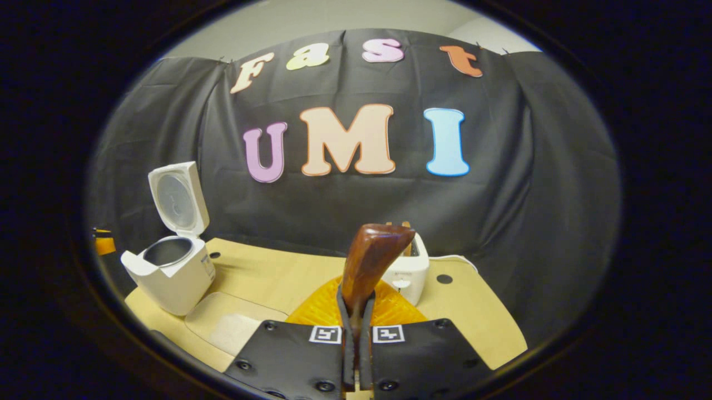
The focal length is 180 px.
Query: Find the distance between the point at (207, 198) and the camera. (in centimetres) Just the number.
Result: 73
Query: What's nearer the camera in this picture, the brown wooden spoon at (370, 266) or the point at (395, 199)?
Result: brown wooden spoon at (370, 266)
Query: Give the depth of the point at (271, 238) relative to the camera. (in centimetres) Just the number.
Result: 78
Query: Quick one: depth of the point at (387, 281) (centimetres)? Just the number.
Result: 34
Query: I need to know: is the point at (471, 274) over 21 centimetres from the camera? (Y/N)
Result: Y
